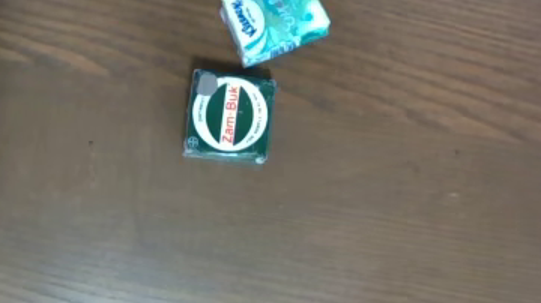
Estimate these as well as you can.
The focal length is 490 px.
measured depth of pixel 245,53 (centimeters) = 37
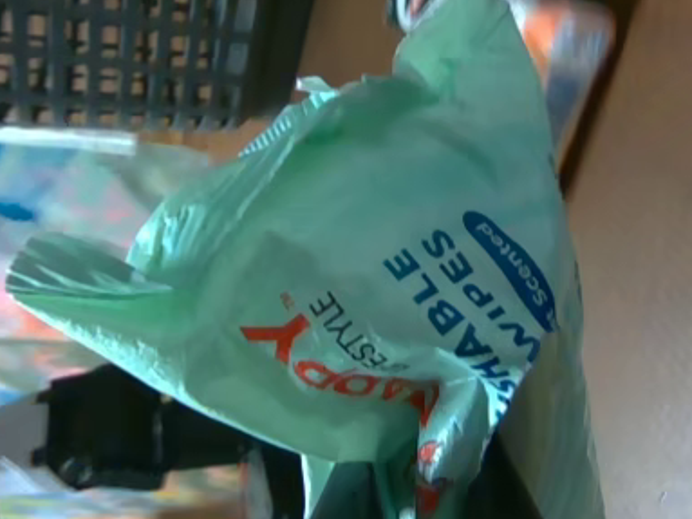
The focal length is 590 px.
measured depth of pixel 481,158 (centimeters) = 9
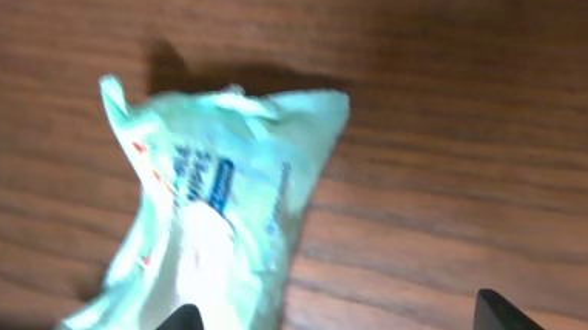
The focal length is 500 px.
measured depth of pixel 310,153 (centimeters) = 16
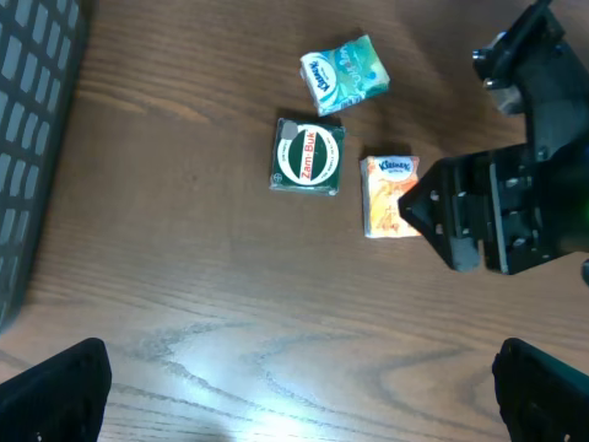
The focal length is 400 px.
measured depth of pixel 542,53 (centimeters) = 21
